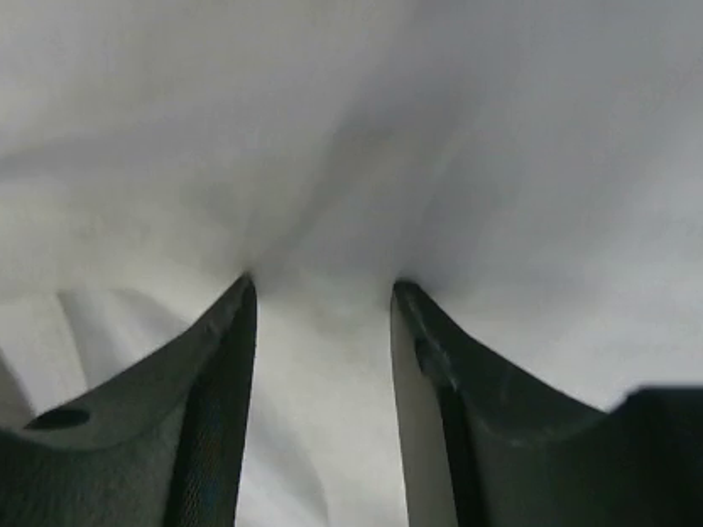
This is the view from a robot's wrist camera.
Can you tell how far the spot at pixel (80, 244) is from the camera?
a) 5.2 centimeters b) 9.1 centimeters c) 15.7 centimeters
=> c
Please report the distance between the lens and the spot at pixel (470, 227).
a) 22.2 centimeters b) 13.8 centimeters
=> b
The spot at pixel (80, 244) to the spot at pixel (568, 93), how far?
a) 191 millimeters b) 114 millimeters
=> b
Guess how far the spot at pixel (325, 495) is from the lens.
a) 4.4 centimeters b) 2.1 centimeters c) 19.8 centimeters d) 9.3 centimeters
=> c
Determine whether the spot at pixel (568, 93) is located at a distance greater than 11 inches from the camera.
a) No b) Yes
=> a
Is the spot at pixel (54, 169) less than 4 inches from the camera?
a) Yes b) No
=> b
